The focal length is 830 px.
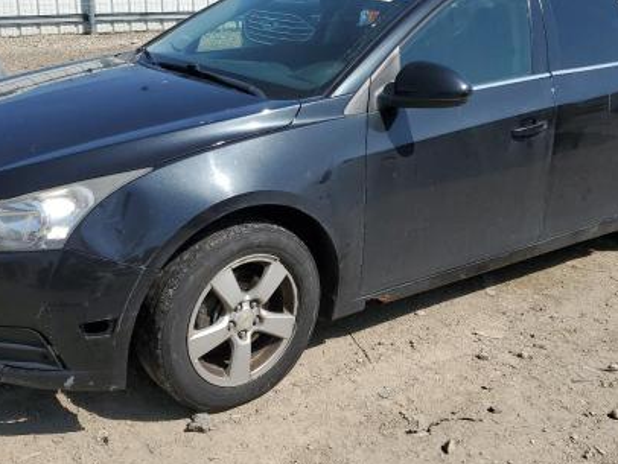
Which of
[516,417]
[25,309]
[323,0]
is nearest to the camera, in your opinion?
[25,309]

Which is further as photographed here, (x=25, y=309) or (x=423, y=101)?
(x=423, y=101)

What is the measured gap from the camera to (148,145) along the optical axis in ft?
9.18

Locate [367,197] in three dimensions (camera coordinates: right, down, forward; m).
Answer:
(0.23, -0.14, 3.25)

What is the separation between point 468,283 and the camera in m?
4.38

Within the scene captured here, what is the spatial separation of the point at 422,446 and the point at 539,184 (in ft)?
4.96

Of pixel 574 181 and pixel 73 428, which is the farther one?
pixel 574 181

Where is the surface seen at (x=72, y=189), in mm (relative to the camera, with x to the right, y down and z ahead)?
(-769, -139, 2679)

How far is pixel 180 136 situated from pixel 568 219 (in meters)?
2.20

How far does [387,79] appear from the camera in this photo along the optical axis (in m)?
3.30

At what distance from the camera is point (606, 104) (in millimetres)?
4121

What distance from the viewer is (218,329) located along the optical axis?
2987mm

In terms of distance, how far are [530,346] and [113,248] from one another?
1.99 metres

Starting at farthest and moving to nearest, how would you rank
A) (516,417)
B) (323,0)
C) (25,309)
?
(323,0) → (516,417) → (25,309)

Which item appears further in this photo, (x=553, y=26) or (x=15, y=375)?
(x=553, y=26)

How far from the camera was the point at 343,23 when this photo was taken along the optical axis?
3565 millimetres

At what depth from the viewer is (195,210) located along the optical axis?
9.10ft

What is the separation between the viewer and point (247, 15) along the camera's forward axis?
400 cm

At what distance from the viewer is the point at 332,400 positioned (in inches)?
128

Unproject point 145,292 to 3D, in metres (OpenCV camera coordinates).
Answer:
(-0.55, 0.20, 2.78)

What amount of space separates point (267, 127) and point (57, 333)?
40.2 inches

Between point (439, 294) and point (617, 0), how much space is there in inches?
72.5

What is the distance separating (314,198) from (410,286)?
727 millimetres
